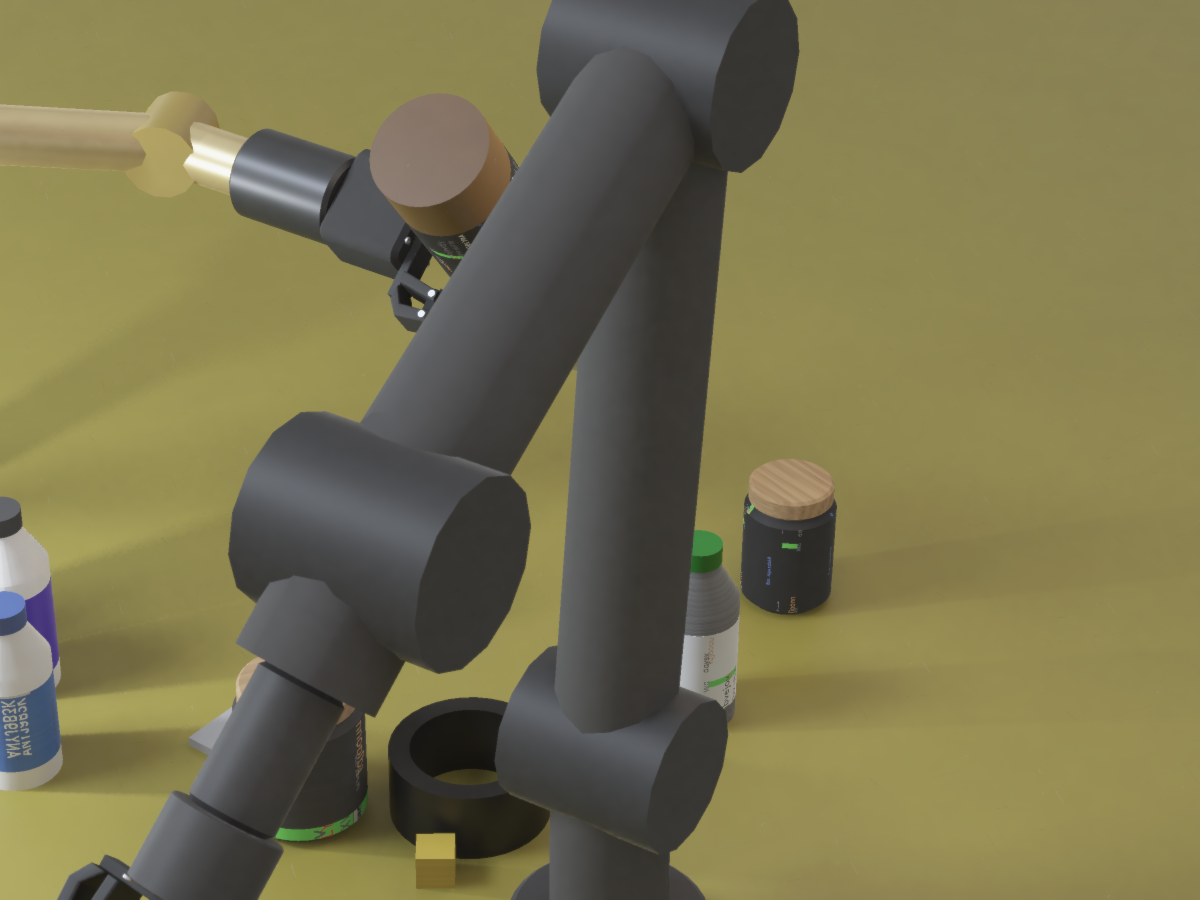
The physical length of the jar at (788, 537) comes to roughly eleven centimetres.
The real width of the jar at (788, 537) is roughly six centimetres.
